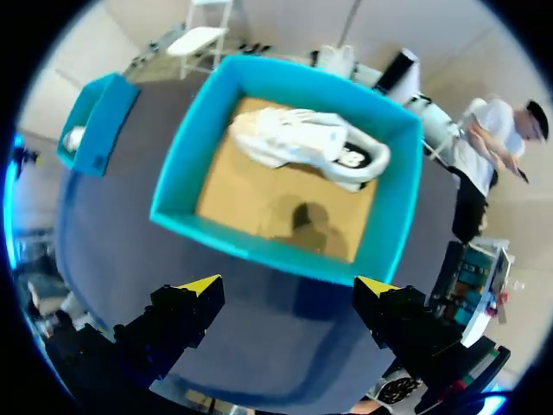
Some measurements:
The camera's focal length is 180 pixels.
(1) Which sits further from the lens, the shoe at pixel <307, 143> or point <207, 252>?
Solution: point <207, 252>
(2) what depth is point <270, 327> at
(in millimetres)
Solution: 357
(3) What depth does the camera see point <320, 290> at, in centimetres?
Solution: 36.4
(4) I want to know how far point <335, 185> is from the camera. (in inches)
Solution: 14.3
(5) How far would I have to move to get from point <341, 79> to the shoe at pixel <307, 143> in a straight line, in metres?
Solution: 0.128
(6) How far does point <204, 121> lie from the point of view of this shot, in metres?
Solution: 0.262
